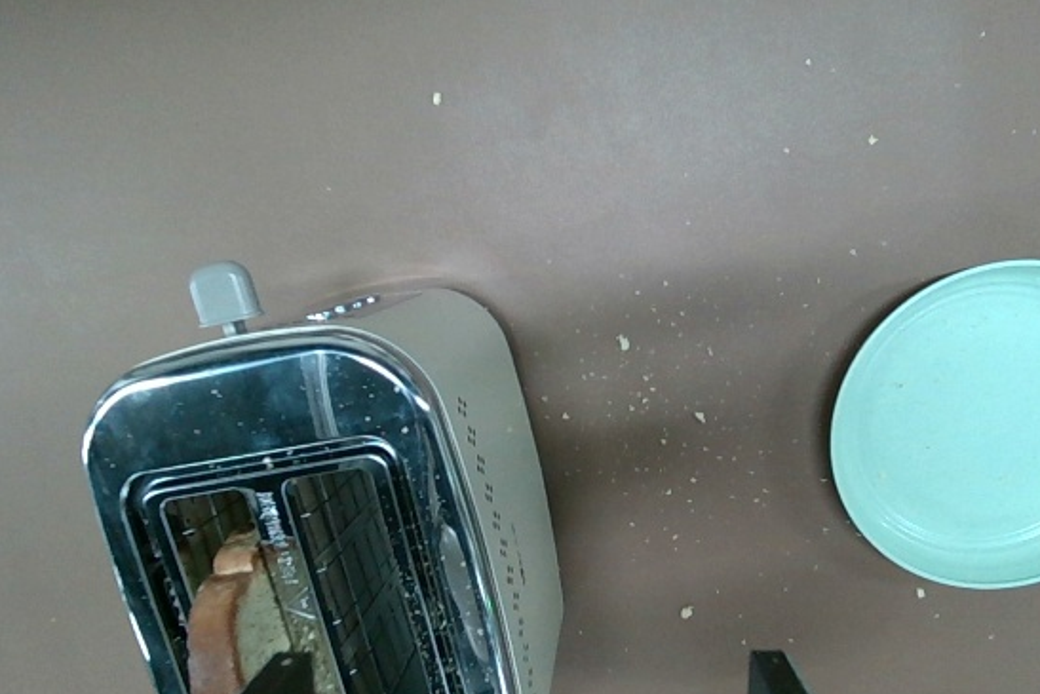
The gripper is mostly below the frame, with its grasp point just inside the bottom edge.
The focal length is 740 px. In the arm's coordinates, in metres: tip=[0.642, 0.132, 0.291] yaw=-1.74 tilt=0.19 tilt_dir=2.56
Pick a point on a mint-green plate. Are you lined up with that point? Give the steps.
Mint-green plate: pixel (1006, 428)
Spot straight below the gripper: (599, 365)
Error right in the image ~ 0.247 m
Error up in the image ~ -0.039 m
Image right, in the arm's axes = (cos(yaw), sin(yaw)) = (cos(-1.74), sin(-1.74)) = (-0.168, -0.986)
Image up, in the arm's axes = (-sin(yaw), cos(yaw)) = (0.986, -0.168)
Move = error right * image right + error up * image up = 0.247 * (-0.168, -0.986) + (-0.039) * (0.986, -0.168) = (-0.080, -0.237) m
Goal = tip + move = (0.642, 0.132) + (-0.080, -0.237) = (0.562, -0.105) m
Distance to move = sqrt((-0.080)**2 + (-0.237)**2) = 0.250 m
Lined up (within 0.02 m)? 0.250 >= 0.02, so no
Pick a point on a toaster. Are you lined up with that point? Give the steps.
Toaster: pixel (356, 436)
Spot straight below the gripper: (599, 365)
Error right in the image ~ -0.082 m
Error up in the image ~ 0.015 m, ignoring height (the point only appears below the landing spot because of the viewpoint)
Image right, in the arm's axes = (cos(yaw), sin(yaw)) = (cos(-1.74), sin(-1.74)) = (-0.168, -0.986)
Image up, in the arm's axes = (-sin(yaw), cos(yaw)) = (0.986, -0.168)
Move = error right * image right + error up * image up = -0.082 * (-0.168, -0.986) + 0.015 * (0.986, -0.168) = (0.029, 0.078) m
Goal = tip + move = (0.642, 0.132) + (0.029, 0.078) = (0.671, 0.210) m
Distance to move = sqrt(0.029**2 + 0.078**2) = 0.083 m
Lined up (within 0.02 m)? 0.083 >= 0.02, so no
